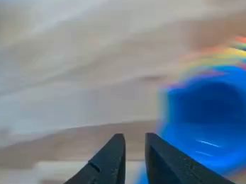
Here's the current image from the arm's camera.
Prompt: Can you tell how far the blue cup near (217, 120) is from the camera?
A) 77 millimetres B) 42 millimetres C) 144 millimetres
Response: C

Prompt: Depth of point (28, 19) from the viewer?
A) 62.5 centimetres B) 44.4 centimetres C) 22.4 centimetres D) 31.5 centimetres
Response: D

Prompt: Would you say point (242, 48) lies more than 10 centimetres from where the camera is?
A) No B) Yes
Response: B

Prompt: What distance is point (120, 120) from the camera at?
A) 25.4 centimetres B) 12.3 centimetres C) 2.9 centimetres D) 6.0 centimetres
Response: A

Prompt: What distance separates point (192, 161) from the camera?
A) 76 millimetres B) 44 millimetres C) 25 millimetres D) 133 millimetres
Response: A

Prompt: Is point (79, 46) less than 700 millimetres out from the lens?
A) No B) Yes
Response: B

